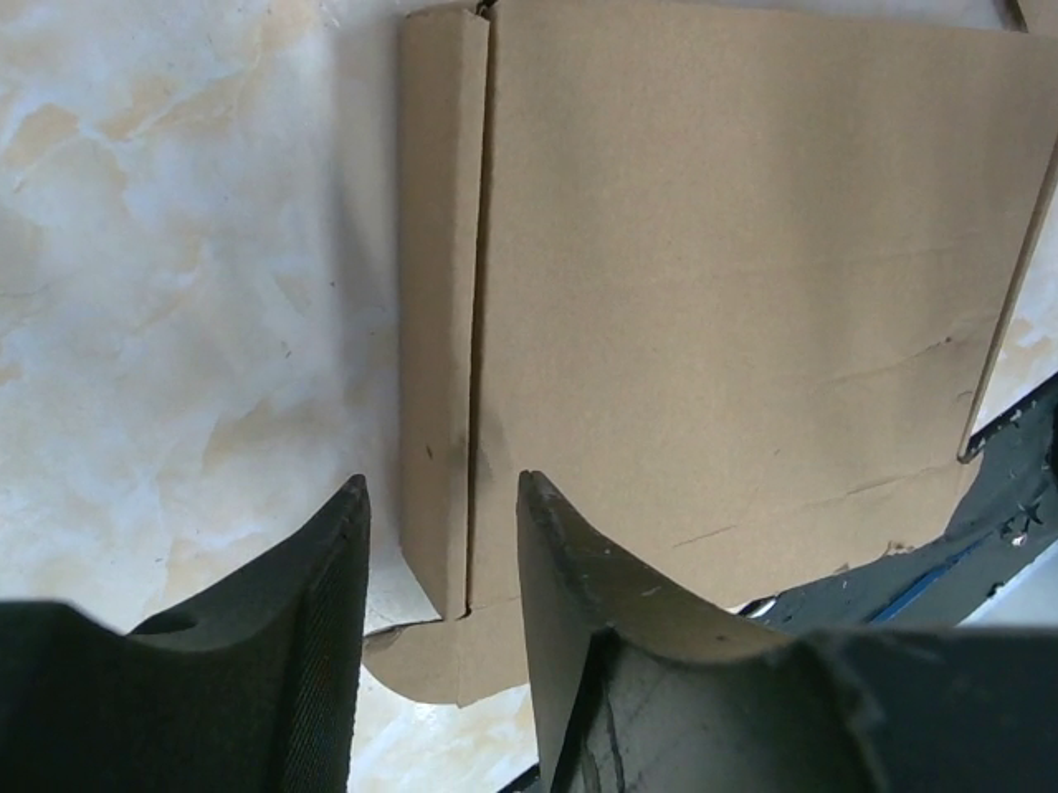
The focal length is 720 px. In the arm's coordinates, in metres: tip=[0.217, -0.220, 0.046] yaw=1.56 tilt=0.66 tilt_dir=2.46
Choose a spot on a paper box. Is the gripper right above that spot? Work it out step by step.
Paper box: at (728, 281)
Where the gripper would land: (431, 472)
Offset right in the image ≈ 0.076 m
Offset up in the image ≈ 0.037 m
Image right, in the arm's axes = (cos(yaw), sin(yaw)) = (cos(1.56), sin(1.56)) = (0.011, 1.000)
Image up, in the arm's axes = (-sin(yaw), cos(yaw)) = (-1.000, 0.011)
Move = offset right × image right + offset up × image up = 0.076 × (0.011, 1.000) + 0.037 × (-1.000, 0.011) = (-0.036, 0.076) m
Goal = tip + move = (0.217, -0.220) + (-0.036, 0.076) = (0.181, -0.144) m
Distance to move = √((-0.036)² + 0.076²) = 0.084 m
Lined up (within 0.02 m)? 0.084 ≥ 0.02, so no
